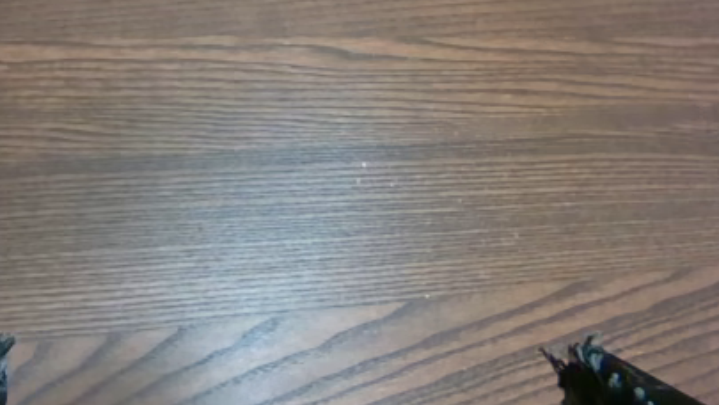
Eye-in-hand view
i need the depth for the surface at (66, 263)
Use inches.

10.5 inches.

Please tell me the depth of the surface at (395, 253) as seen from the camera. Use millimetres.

320 millimetres.

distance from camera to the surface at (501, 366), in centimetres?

31.8 centimetres.

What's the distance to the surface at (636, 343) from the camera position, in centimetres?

34.7 centimetres.

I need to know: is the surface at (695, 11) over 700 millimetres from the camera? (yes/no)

No.

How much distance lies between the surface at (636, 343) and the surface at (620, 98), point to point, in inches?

6.3 inches.

